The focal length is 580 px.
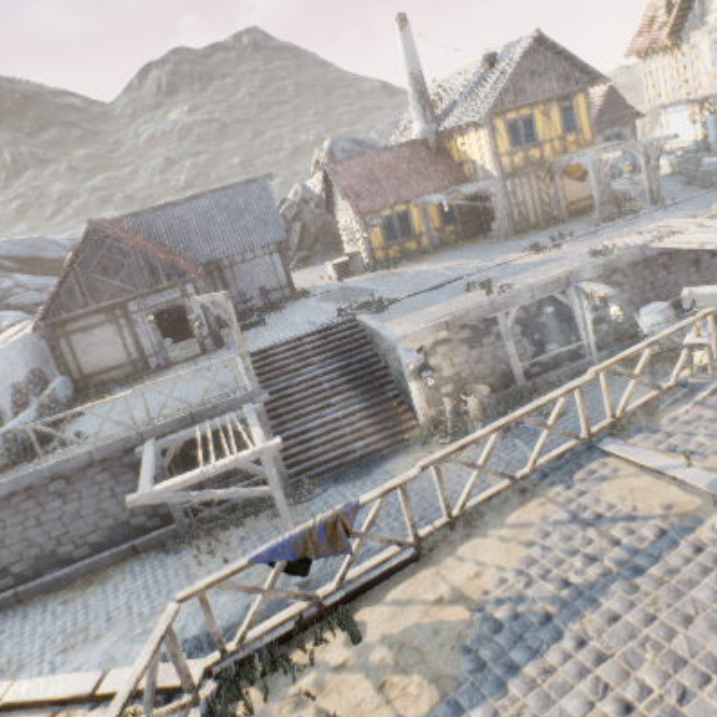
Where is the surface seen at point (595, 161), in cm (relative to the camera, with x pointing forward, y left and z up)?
(2492, -1042, 877)

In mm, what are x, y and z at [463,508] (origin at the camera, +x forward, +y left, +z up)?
(8853, -1541, -2164)

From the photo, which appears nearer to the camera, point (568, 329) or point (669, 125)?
point (568, 329)

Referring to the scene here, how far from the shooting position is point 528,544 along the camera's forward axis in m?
8.13

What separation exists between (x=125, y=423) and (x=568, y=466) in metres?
12.0

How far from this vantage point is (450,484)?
1591 cm

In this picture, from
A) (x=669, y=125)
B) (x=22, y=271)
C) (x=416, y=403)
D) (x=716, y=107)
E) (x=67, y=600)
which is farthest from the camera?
(x=22, y=271)

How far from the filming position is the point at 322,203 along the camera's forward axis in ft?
122

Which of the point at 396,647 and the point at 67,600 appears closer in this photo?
the point at 396,647

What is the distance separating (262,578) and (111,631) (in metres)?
3.67

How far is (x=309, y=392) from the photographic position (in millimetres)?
19844

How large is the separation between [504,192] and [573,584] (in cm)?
2329

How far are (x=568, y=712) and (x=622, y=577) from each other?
189 cm

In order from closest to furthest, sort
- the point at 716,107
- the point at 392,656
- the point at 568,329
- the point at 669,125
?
the point at 392,656
the point at 568,329
the point at 716,107
the point at 669,125

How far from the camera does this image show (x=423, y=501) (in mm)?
15550

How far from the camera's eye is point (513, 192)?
27.6 meters

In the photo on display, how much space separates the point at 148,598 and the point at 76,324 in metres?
10.6

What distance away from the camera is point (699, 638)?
624cm

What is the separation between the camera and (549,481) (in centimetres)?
928

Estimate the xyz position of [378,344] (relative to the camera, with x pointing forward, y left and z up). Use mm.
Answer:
(20280, -678, 602)

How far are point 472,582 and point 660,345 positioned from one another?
13.6 metres

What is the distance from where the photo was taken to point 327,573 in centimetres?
1394
